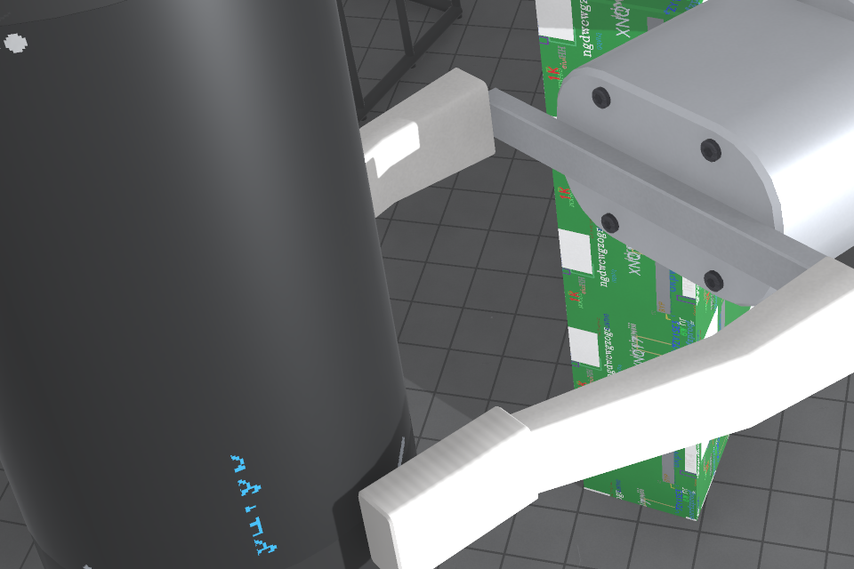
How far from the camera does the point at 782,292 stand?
0.298 meters

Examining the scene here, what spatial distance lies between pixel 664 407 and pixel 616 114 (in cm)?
8.9

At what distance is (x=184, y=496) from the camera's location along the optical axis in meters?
0.255

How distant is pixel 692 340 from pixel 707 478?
118mm

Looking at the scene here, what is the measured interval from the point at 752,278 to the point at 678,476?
351mm

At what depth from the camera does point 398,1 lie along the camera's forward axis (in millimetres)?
894

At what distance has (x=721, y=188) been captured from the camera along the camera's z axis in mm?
332

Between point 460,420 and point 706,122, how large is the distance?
1.441ft

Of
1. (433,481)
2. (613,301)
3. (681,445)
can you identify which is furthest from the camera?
(613,301)

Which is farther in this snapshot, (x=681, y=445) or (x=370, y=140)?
(x=370, y=140)

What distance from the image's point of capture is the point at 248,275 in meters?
0.236

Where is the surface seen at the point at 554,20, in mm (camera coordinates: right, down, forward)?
(42, -87, 509)

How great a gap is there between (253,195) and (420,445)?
0.524 meters

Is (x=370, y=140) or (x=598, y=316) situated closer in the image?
(x=370, y=140)

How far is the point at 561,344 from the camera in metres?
0.775

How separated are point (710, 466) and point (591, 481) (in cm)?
5.4

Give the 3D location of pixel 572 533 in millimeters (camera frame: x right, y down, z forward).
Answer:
(66, 113, 701)

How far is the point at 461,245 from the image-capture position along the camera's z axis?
0.829 metres

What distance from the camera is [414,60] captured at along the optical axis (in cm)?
92.7

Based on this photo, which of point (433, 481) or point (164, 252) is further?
point (433, 481)

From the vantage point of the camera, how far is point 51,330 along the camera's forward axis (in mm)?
235

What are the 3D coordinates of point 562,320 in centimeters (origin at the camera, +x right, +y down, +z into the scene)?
(6.9, 1.8, 78.6)

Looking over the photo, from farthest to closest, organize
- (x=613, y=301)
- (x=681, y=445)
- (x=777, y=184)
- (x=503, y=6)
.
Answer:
(x=503, y=6) → (x=613, y=301) → (x=777, y=184) → (x=681, y=445)
